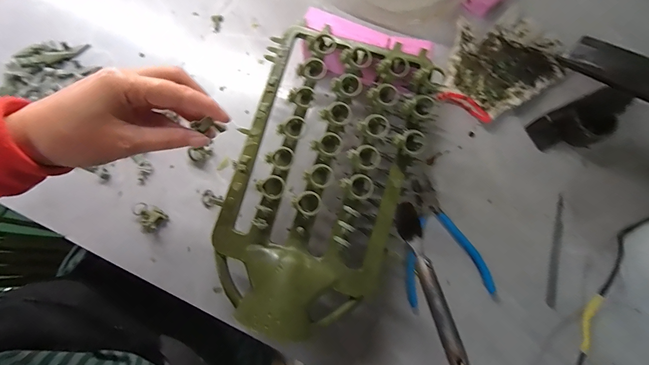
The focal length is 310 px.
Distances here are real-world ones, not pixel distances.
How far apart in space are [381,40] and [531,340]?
396 millimetres

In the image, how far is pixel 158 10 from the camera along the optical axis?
0.47 metres

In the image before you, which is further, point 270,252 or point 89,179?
point 89,179

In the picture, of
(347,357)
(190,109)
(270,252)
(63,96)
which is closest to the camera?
(63,96)

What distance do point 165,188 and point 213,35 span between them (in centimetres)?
23.8

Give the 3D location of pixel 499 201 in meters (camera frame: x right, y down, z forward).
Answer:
(0.224, 0.025, 0.408)

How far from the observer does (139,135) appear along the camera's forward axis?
24.5 cm

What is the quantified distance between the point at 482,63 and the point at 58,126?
1.631 ft

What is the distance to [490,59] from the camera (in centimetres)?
45.9

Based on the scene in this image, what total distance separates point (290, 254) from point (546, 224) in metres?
0.33

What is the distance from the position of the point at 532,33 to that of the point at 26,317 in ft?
2.46

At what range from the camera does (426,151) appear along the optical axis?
1.376ft

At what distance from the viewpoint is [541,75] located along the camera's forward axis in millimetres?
454

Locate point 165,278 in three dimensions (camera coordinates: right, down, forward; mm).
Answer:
(-187, 113, 360)

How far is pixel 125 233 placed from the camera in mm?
374

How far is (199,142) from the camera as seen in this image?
0.908ft

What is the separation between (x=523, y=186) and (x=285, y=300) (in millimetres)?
339

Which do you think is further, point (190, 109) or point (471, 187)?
point (471, 187)

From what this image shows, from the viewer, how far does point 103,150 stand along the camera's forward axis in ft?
0.77

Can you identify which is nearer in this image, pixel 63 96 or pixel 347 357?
pixel 63 96

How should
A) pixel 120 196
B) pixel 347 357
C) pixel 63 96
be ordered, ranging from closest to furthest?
pixel 63 96 → pixel 347 357 → pixel 120 196

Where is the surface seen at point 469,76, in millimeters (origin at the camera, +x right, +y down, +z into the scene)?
(202, -149, 446)

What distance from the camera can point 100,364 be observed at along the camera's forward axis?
315 millimetres
